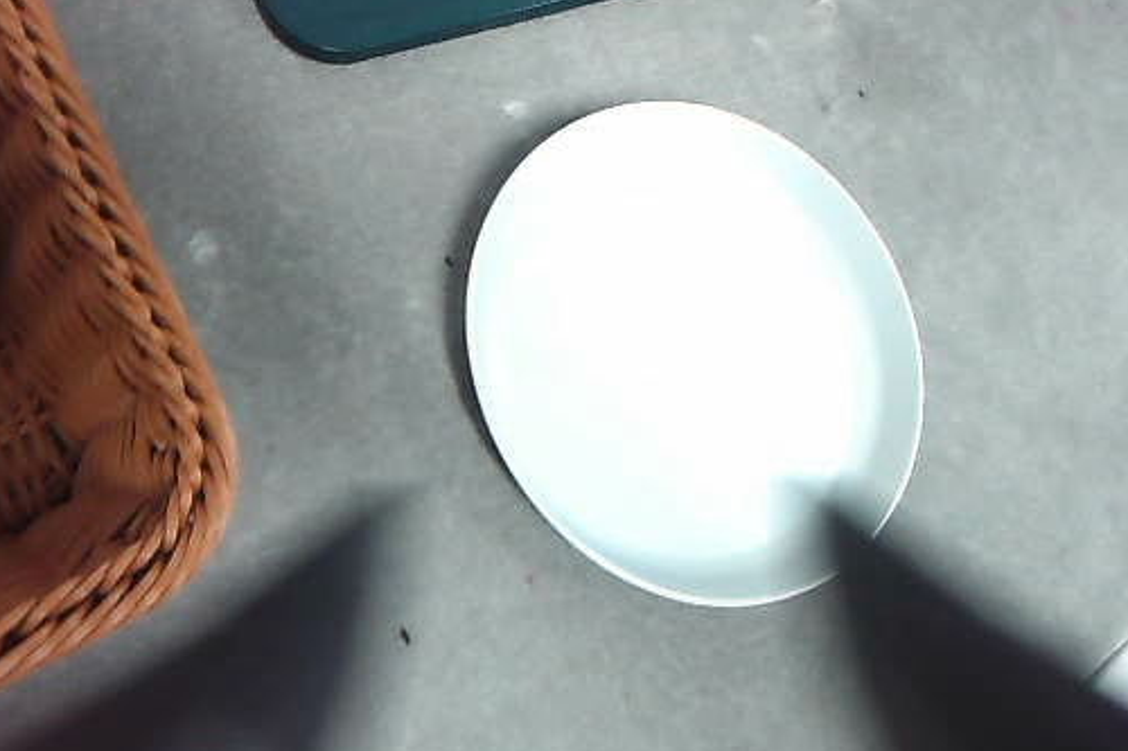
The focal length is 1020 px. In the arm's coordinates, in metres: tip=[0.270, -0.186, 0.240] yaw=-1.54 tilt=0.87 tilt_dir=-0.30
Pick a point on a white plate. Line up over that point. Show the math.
White plate: pixel (689, 352)
Going straight down, the gripper lands at: (343, 660)
Offset right in the image ≈ 0.114 m
Offset up in the image ≈ 0.110 m
Image right, in the arm's axes = (cos(yaw), sin(yaw)) = (cos(-1.54), sin(-1.54)) = (0.031, -1.000)
Image up, in the arm's axes = (-sin(yaw), cos(yaw)) = (1.000, 0.031)
Move = offset right × image right + offset up × image up = 0.114 × (0.031, -1.000) + 0.110 × (1.000, 0.031) = (0.114, -0.111) m
Goal = tip + move = (0.270, -0.186) + (0.114, -0.111) = (0.384, -0.297) m
Length of the move = √(0.114² + (-0.111)²) = 0.159 m
Already lined up (within 0.02 m)? 0.159 ≥ 0.02, so no
